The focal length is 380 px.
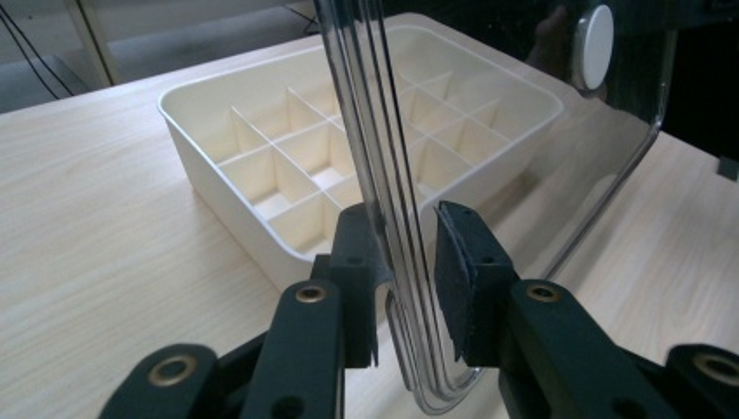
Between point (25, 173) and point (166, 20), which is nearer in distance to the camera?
point (25, 173)

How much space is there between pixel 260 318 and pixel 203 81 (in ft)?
0.608

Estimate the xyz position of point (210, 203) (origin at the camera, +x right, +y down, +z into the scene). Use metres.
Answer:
(-0.125, -0.005, 0.294)

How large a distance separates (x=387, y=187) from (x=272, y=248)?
6.03 inches

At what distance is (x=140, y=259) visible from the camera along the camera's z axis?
0.267 m

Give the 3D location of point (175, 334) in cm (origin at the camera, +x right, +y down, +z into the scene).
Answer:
(-12.2, 7.8, 23.5)

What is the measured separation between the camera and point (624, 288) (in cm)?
30.4

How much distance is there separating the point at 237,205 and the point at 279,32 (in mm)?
2027

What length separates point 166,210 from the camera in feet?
0.978

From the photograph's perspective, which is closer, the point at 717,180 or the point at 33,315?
the point at 33,315

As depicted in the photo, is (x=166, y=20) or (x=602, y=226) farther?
(x=166, y=20)

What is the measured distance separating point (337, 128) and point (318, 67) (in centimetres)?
8.3

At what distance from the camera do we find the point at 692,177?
0.423 metres

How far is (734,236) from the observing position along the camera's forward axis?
36.2 centimetres

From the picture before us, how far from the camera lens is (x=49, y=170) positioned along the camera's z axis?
311mm

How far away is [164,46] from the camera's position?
67.21 inches

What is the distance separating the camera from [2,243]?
0.261 meters

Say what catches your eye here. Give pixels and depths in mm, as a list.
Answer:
- tray (210, 164): 237 mm
